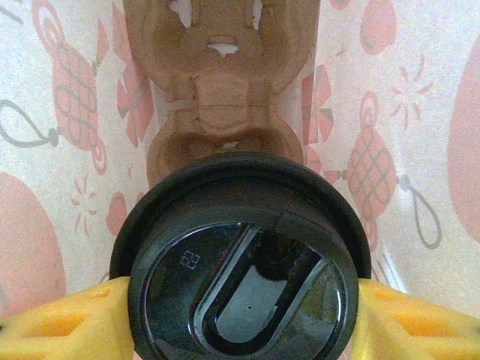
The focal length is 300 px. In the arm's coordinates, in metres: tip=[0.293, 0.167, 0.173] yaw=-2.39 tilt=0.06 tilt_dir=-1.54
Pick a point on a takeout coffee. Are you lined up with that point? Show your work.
Takeout coffee: at (244, 278)
Spot straight below the gripper: (241, 296)
Offset right in the image: about 0.001 m
Offset up in the image: about 0.013 m
Image right, in the arm's axes = (cos(yaw), sin(yaw)) = (cos(-2.39), sin(-2.39)) = (-0.731, -0.683)
Image up, in the arm's axes = (-sin(yaw), cos(yaw)) = (0.683, -0.731)
Move = offset right * image right + offset up * image up = 0.001 * (-0.731, -0.683) + 0.013 * (0.683, -0.731) = (0.008, -0.010) m
Goal = tip + move = (0.293, 0.167) + (0.008, -0.010) = (0.301, 0.157) m
Length of the move = sqrt(0.008^2 + (-0.010)^2) = 0.013 m
Lined up (within 0.02 m)? 0.013 < 0.02, so yes
